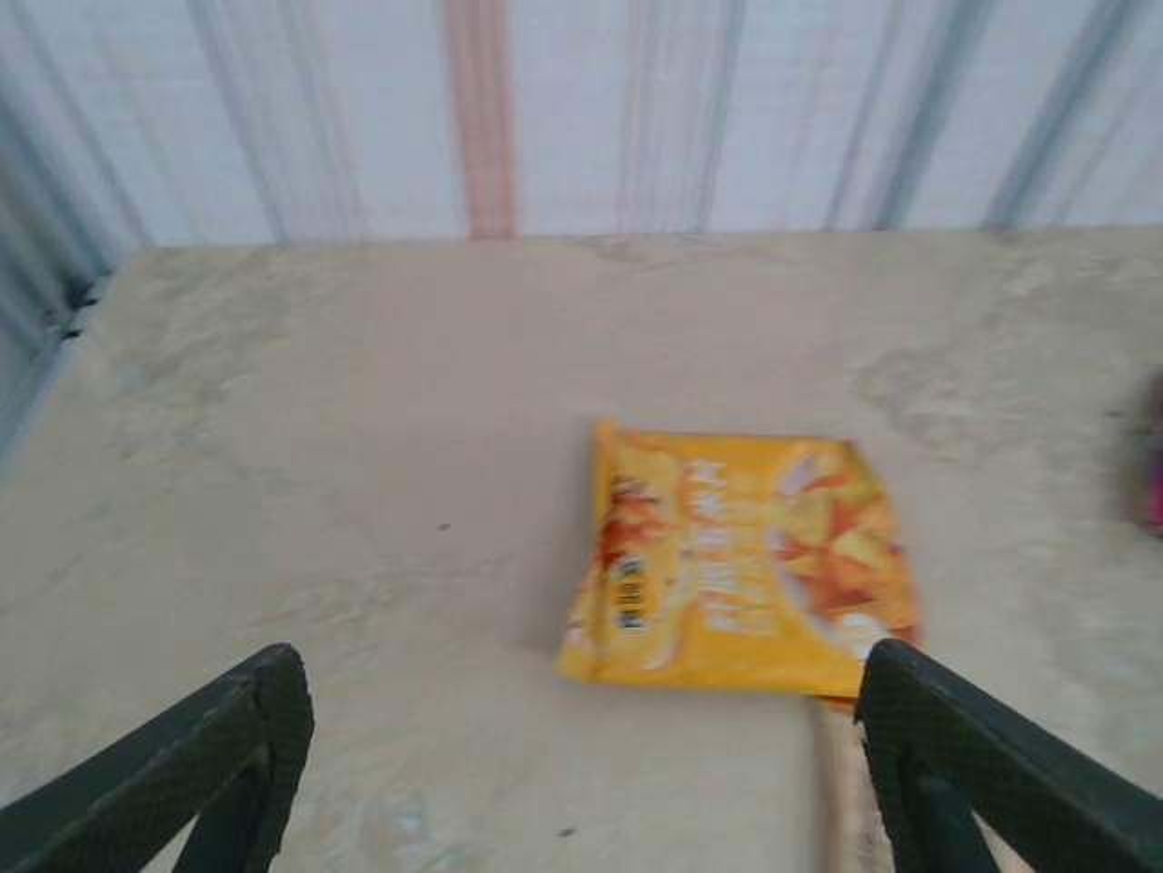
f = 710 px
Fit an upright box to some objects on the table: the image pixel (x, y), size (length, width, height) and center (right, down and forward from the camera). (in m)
orange snack bag: [718, 561]; [0.145, 0.125, 0.027]; [0.070, 0.052, 0.316] m

